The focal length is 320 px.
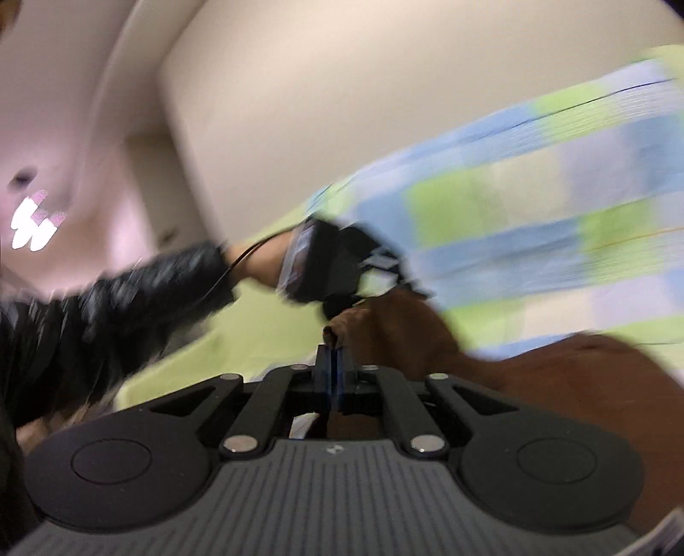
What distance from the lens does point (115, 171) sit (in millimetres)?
2249

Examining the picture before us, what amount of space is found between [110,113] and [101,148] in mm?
465

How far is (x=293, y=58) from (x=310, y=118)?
0.27 m

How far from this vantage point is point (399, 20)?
738mm

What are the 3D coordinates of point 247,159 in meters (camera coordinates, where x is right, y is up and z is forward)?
(-0.399, 0.535, 1.271)

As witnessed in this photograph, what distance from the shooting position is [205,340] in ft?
4.44

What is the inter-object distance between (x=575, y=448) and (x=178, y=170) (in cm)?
304.6

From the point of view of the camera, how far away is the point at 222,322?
1.23 m

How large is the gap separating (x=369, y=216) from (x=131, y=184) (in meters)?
2.43

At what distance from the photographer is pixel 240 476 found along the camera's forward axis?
4.7 centimetres

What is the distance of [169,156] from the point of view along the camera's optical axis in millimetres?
2453

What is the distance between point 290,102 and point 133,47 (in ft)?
4.19

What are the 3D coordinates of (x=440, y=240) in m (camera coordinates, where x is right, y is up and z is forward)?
(0.211, 0.090, 0.641)

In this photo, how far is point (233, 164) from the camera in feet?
4.35

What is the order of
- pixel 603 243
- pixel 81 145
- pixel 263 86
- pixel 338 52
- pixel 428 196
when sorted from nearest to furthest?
pixel 603 243 → pixel 428 196 → pixel 338 52 → pixel 263 86 → pixel 81 145

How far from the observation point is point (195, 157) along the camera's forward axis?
4.813 ft

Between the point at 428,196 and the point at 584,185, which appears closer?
the point at 584,185

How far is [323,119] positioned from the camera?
1.01 metres

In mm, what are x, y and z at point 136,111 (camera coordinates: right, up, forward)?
(-1539, 1300, 1799)

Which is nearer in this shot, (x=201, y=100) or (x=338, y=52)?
(x=338, y=52)

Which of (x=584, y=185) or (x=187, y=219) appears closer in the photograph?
(x=584, y=185)

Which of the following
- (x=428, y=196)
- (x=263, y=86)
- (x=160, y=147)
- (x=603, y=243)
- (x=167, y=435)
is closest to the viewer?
(x=167, y=435)

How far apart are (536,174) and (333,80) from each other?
774mm
